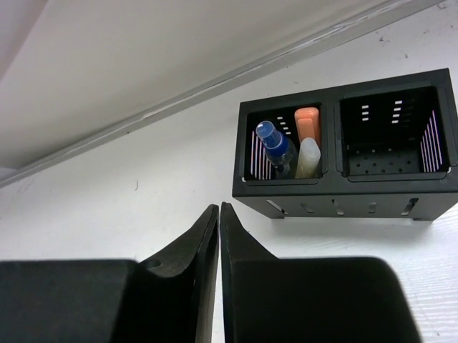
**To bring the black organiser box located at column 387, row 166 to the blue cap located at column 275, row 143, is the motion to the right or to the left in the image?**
Left.

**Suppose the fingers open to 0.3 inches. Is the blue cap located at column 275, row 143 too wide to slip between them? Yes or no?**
Yes.

